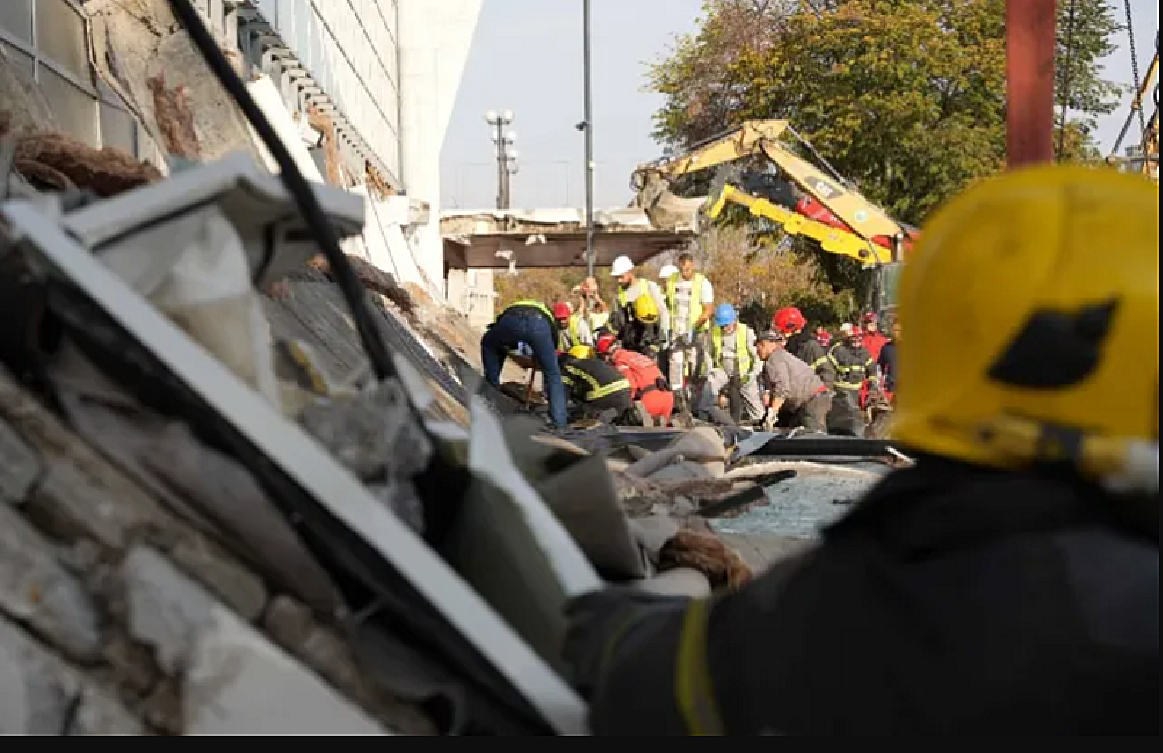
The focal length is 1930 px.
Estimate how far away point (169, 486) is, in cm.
194.2
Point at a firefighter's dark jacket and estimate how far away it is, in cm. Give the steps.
Location: (916, 621)
Opposite edges: (593, 673), (1156, 577)
Apparent span = √((1156 - 593)² + (673 - 577)²) = 571 px
True span ≈ 47.0 cm
Distance from the camera = focal length × true span / apparent span = 1930 × 47.0 / 571 = 158.9 cm
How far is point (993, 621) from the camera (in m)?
1.562
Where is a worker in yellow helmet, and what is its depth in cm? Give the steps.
Location: (963, 521)
Opposite edges: (771, 730), (1155, 189)
Apparent span = √((1155 - 771)² + (730 - 189)²) = 663 px
True span ≈ 55.3 cm
Distance from the camera = focal length × true span / apparent span = 1930 × 55.3 / 663 = 161.0 cm
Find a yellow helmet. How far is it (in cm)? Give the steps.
Location: (1035, 324)
Opposite edges: (997, 464), (1079, 167)
Apparent span = √((1079 - 997)² + (464 - 167)²) = 308 px
True span ≈ 25.8 cm
Distance from the camera = focal length × true span / apparent span = 1930 × 25.8 / 308 = 161.7 cm
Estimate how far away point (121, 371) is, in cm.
192.7
